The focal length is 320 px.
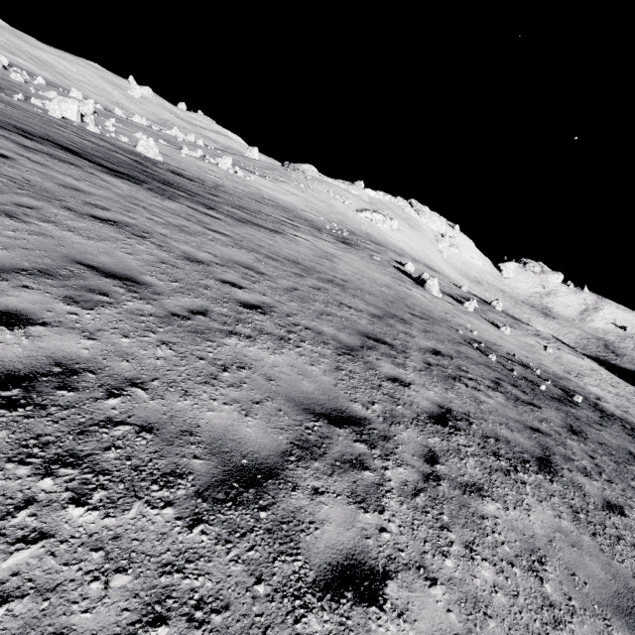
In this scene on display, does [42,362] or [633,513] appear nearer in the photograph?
[42,362]

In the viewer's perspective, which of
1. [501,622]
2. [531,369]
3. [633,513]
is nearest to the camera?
[501,622]

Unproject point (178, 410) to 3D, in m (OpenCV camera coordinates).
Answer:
(-1.39, 0.92, 3.16)

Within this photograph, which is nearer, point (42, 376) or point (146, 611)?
point (146, 611)

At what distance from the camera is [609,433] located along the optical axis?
10.6 m

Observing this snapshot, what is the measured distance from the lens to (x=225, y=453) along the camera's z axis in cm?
295

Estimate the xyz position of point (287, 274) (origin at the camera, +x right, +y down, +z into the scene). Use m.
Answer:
(-0.97, -1.39, 10.20)

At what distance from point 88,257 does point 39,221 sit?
1.41m

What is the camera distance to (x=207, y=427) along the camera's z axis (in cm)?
314

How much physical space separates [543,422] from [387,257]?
90.3 feet

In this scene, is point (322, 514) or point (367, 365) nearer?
point (322, 514)

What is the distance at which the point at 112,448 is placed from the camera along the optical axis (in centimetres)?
252

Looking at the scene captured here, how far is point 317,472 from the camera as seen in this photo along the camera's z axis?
3.24m

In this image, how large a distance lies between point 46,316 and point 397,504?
14.2 ft

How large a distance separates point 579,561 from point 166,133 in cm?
5843

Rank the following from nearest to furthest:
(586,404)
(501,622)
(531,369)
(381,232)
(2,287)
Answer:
(501,622) < (2,287) < (586,404) < (531,369) < (381,232)

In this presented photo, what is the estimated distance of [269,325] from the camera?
5922 millimetres

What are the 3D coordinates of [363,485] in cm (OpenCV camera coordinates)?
(49, 178, 336)

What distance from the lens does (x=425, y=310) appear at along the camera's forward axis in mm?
17000

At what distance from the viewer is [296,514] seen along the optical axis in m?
2.72

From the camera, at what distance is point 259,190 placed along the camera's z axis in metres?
35.2

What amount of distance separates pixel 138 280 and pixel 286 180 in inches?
2077

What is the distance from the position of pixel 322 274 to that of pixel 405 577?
11.1 m
